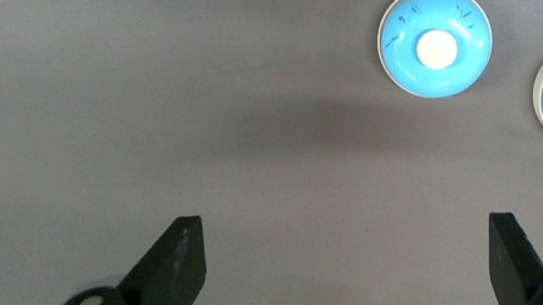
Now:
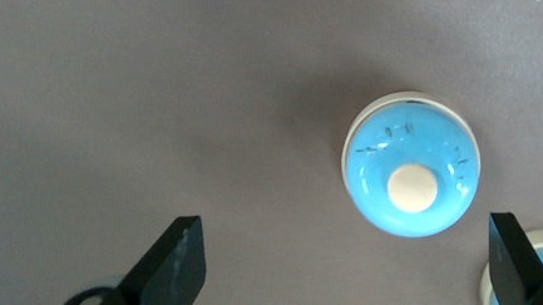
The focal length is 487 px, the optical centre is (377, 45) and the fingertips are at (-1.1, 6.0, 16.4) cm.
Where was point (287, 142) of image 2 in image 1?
[337, 73]
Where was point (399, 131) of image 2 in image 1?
[409, 15]
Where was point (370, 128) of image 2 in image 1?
[388, 25]
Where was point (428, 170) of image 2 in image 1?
[441, 31]
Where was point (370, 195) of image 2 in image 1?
[410, 72]
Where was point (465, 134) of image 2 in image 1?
out of view
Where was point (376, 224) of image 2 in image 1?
[427, 94]
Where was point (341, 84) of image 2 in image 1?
[356, 10]
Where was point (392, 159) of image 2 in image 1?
[412, 37]
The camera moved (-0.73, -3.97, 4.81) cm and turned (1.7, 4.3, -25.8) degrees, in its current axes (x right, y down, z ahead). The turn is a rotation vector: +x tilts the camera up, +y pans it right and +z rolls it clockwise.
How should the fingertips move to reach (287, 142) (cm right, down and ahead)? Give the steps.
In image 1: (337, 73)
Lens distortion: small
Corrected for the turn = (337, 73) rotated by (-1.7, -4.3, 25.8) degrees = (289, 59)
Shift in y = 59 − 142 = -83 px
Pixels from centre = 59 − 45 = 14 px
Depth = (focal length × move down − pixels from centre × move ahead) / shift = (487 × (-3.97) − 14 × 4.81) / (-83) = (-1933.39 − 67.34) / (-83) = -2000.73 / (-83) = 24.1 cm
Right of the camera = (x − centre x) × depth / focal length = (287 − 377) × 24.1 / 487 = -4.5 cm
Down from the camera = (y − centre y) × depth / focal length = (142 − 45) × 24.1 / 487 = 4.8 cm
From the fingertips = (right, down, depth) − fingertips = (-4.5, 4.8, 24.1) − (-1.1, 6.0, 16.4) = (-3.4, -1.2, 7.7) cm
Between the fingers? no
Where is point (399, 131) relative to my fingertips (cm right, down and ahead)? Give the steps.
In image 1: (409, 15)
Lens distortion: small
Corrected for the turn = (409, 15) rotated by (-1.7, -4.3, 25.8) degrees = (380, 38)
Shift in y = 38 − 131 = -93 px
Pixels from centre = 38 − 45 = -7 px
Depth = (focal length × move down − pixels from centre × move ahead) / shift = (487 × (-3.97) − (-7) × 4.81) / (-93) = (-1933.39 − (-33.67)) / (-93) = -1899.72 / (-93) = 20.4 cm
Right of the camera = (x − centre x) × depth / focal length = (399 − 377) × 20.4 / 487 = 0.9 cm
Down from the camera = (y − centre y) × depth / focal length = (131 − 45) × 20.4 / 487 = 3.6 cm
From the fingertips = (right, down, depth) − fingertips = (0.9, 3.6, 20.4) − (-1.1, 6.0, 16.4) = (2.0, -2.4, 4.0) cm
Between the fingers? no
